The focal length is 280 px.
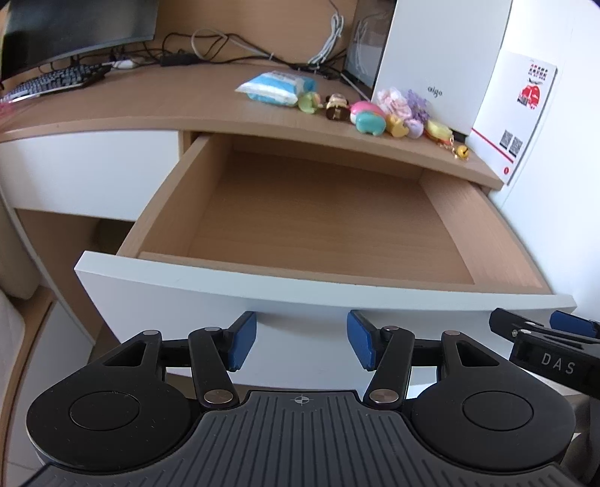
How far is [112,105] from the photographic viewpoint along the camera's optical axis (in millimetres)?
320

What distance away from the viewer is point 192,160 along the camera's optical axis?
289mm

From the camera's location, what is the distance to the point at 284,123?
324 mm

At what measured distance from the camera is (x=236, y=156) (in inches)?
19.12

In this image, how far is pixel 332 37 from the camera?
0.645 m

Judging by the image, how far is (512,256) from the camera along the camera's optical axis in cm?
30.1

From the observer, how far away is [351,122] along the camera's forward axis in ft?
1.232

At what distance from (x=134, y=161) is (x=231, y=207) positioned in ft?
0.518

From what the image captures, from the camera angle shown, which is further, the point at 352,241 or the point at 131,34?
the point at 131,34

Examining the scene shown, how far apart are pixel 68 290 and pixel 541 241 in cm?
108.8

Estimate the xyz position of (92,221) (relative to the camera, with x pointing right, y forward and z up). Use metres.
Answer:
(-0.682, 0.726, 0.068)

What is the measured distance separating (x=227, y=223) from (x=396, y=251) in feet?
0.765

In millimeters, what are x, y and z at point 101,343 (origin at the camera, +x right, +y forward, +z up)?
(-722, 774, -368)

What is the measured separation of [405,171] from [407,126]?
0.596 ft

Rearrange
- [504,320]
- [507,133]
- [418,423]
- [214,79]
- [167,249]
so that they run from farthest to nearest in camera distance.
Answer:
[214,79]
[507,133]
[167,249]
[504,320]
[418,423]

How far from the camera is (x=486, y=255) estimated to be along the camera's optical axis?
353 mm

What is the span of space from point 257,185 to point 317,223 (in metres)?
0.116

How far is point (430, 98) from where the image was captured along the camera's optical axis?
1.373ft

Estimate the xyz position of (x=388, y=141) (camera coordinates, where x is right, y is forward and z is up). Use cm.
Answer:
(11.8, 35.1, 13.7)

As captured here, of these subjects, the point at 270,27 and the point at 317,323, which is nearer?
the point at 317,323

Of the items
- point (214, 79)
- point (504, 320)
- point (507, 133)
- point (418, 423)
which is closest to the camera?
point (418, 423)

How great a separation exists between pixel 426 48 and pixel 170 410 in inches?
20.95

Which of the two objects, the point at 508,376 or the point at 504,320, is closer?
the point at 508,376
